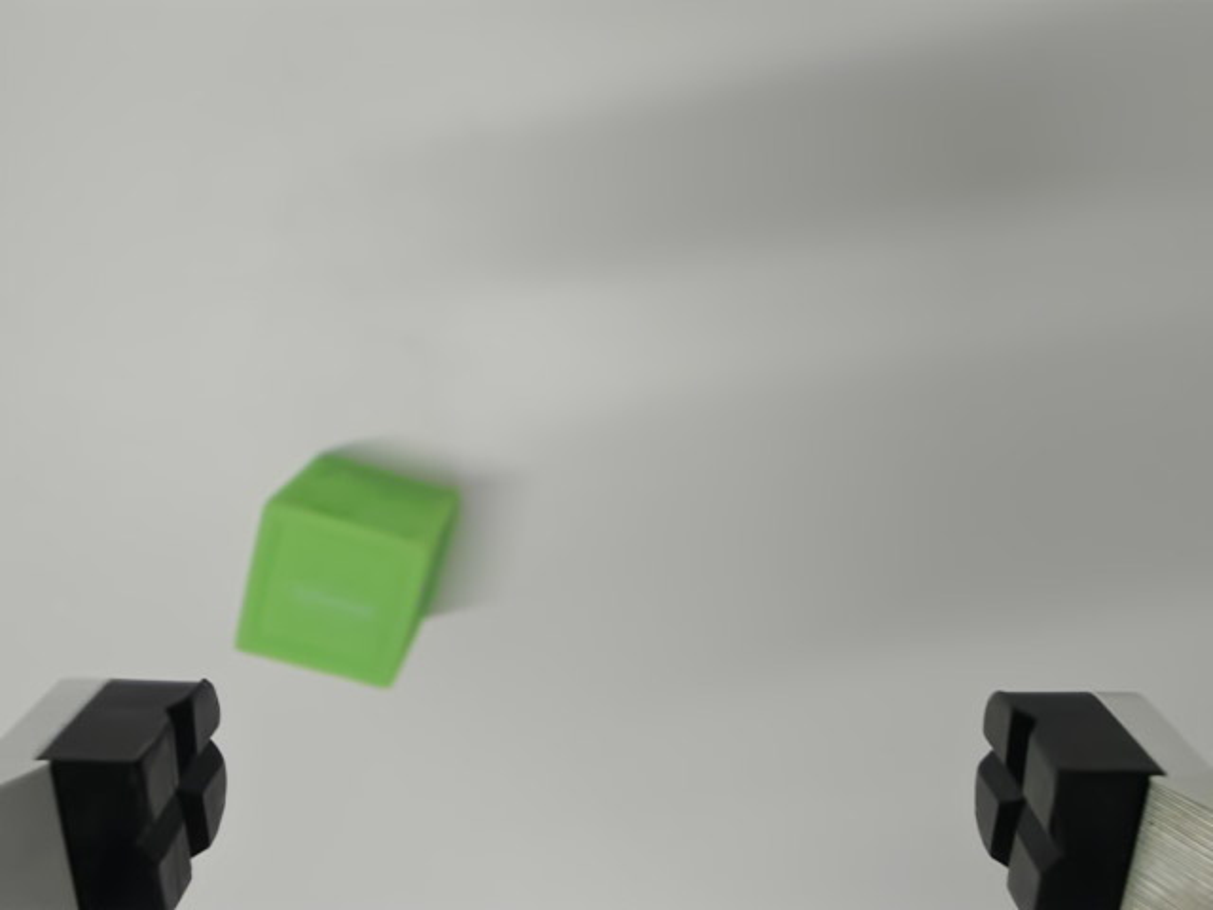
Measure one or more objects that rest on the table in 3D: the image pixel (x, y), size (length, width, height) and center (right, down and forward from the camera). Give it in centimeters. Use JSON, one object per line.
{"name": "green cube", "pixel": [345, 567], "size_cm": [5.6, 5.6, 5.4], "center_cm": [-8.6, 3.8, 33.8]}

